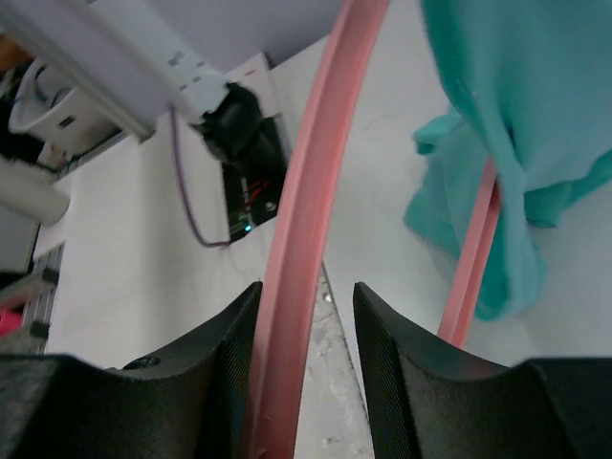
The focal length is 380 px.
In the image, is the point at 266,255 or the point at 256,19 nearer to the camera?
the point at 266,255

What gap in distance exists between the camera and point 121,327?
0.575 metres

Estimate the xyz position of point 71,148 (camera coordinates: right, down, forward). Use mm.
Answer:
(-638, -228, 979)

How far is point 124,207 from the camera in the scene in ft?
2.354

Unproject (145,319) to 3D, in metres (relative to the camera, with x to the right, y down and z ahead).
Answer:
(-0.251, 0.126, 0.560)

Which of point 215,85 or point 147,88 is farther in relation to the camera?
point 147,88

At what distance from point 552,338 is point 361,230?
0.227 metres

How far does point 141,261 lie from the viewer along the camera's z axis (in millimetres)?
624

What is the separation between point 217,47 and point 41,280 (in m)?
0.551

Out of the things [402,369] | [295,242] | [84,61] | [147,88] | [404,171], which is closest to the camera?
[402,369]

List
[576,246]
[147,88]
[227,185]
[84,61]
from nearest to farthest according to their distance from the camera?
[576,246] < [227,185] < [84,61] < [147,88]

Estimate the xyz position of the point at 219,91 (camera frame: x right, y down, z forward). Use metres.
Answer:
(-0.112, -0.171, 0.444)

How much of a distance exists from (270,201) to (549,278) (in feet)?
1.167

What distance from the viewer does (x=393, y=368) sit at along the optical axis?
0.244 ft

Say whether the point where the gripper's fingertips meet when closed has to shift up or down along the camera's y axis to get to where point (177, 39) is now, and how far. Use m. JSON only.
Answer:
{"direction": "up", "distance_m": 0.216}

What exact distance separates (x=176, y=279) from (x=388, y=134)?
0.376m

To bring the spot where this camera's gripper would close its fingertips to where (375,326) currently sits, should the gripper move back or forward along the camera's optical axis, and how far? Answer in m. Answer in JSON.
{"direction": "back", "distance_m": 0.048}

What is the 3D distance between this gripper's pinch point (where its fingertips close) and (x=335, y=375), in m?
0.281

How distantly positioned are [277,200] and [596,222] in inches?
14.64

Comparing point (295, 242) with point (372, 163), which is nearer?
point (295, 242)

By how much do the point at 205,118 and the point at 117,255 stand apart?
0.349 m

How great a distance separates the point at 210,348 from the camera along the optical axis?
0.082 meters

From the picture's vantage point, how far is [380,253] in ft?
1.453

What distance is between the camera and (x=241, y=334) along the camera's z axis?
100 millimetres

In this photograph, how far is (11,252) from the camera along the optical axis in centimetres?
76.8

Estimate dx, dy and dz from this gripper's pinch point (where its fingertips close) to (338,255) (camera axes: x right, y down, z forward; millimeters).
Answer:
(31, 7, 318)

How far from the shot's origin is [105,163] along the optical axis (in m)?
0.827
